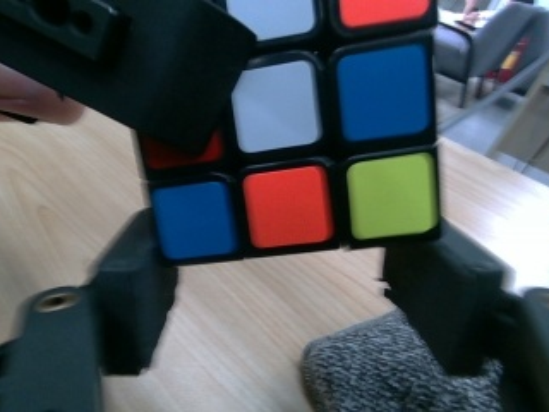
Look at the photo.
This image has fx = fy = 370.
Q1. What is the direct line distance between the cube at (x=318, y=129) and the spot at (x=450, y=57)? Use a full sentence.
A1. The 3D distance between the cube at (x=318, y=129) and the spot at (x=450, y=57) comes to 329.1 cm.

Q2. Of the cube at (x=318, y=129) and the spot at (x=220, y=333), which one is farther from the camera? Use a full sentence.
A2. In this photo, of the spot at (x=220, y=333) and the cube at (x=318, y=129), the more distant one is the spot at (x=220, y=333).

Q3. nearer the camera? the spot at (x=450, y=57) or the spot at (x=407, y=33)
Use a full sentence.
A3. When the spot at (x=450, y=57) and the spot at (x=407, y=33) are compared by distance to the camera, the closer is the spot at (x=407, y=33).

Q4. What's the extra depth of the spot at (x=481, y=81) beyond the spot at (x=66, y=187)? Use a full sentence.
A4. Seen from the camera, the spot at (x=481, y=81) lies further off than the spot at (x=66, y=187) by about 321.5 cm.

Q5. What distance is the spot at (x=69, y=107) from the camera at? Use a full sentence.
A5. The estimated depth of the spot at (x=69, y=107) from the camera is 10.1 cm.

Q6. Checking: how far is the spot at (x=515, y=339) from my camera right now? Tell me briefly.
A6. The spot at (x=515, y=339) is at a depth of 8.2 cm.

